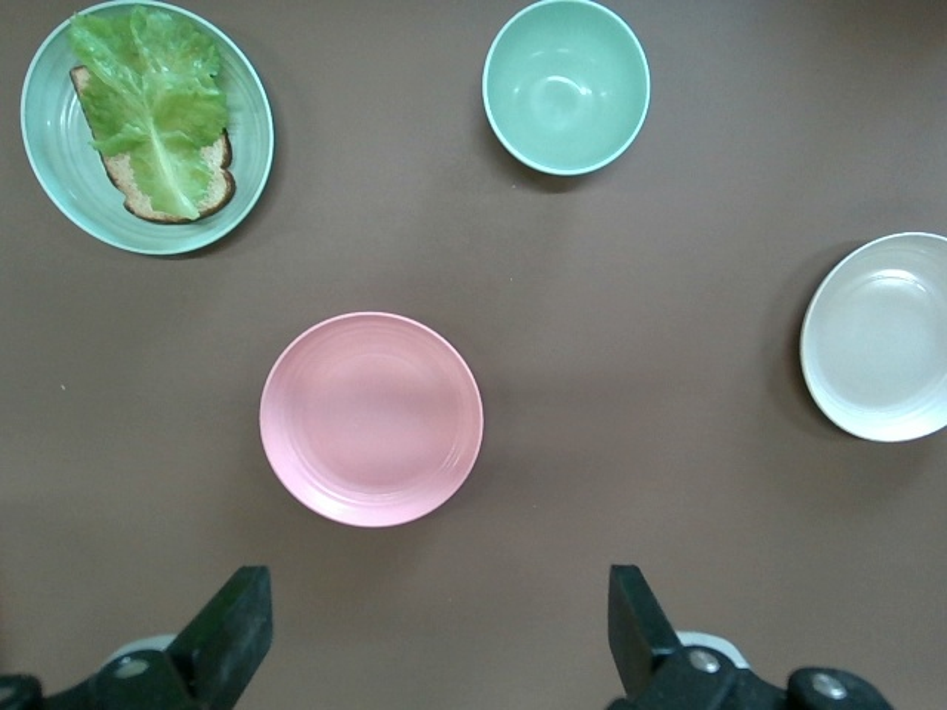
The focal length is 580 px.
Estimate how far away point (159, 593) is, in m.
0.551
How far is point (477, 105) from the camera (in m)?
0.501
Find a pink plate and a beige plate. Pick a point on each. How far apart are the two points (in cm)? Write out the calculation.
Pink plate: at (372, 420), depth ≈ 53.7 cm
Beige plate: at (882, 336), depth ≈ 54.8 cm
Difference in the image plane ≈ 49.5 cm
Depth difference = 54.8 − 53.7 = 1.1 cm
Total distance = √(difference in the image plane² + depth difference²) = √(49.5² + 1.1²) = 49.5 cm
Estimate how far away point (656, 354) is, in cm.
54.3
